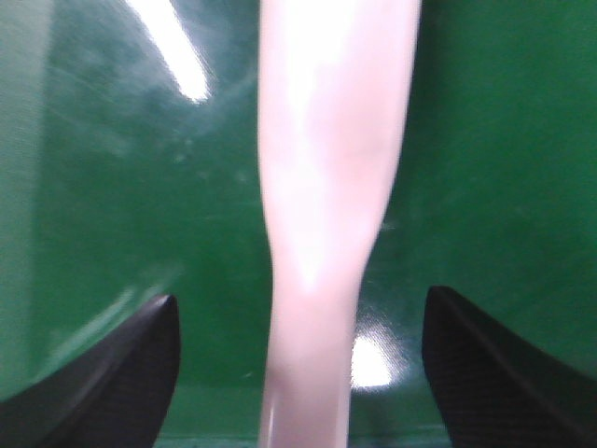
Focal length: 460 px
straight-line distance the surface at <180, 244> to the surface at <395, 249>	87 millimetres
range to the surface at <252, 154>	176 millimetres
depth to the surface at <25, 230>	186 millimetres
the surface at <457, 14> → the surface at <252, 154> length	88 millimetres
